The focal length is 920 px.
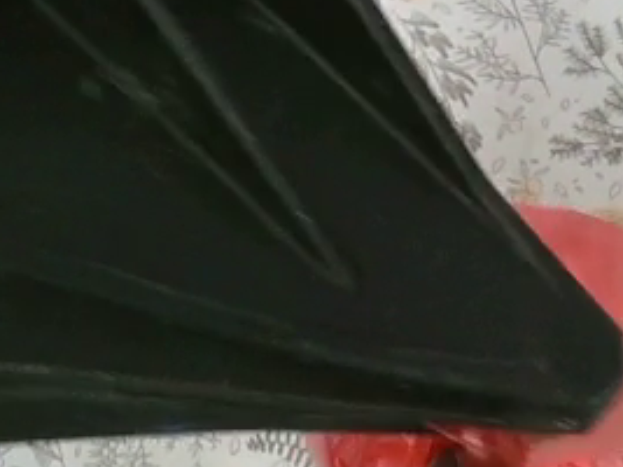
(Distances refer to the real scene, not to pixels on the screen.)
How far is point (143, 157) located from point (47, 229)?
0.013m

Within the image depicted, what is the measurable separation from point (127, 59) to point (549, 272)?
0.050 metres

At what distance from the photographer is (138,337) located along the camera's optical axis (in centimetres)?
8.4

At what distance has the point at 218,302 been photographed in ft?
0.289

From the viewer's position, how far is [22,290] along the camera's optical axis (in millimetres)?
78

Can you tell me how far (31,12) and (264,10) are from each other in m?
0.025

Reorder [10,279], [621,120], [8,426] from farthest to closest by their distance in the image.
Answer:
[621,120], [8,426], [10,279]

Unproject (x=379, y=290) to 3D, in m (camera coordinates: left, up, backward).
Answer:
(-0.007, -0.006, -0.096)

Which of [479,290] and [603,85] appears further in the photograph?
[603,85]

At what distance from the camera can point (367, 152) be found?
10.5 cm

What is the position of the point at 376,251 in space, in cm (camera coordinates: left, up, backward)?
(-0.7, -0.2, -9.8)

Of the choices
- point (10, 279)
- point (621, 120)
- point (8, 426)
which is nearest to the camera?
point (10, 279)

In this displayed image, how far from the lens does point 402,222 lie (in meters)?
0.102

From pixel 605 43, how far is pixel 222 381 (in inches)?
17.75

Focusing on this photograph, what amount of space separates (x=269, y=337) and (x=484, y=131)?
0.422 meters

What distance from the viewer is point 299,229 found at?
94 millimetres

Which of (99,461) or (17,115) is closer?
(17,115)

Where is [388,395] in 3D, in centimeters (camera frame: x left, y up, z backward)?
(-0.8, -1.7, -9.3)

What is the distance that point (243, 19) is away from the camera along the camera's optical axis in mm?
109

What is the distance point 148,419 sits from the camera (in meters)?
0.096

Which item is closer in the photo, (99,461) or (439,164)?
(439,164)

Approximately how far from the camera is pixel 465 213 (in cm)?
10.6

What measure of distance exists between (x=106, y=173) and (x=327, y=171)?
0.91 inches
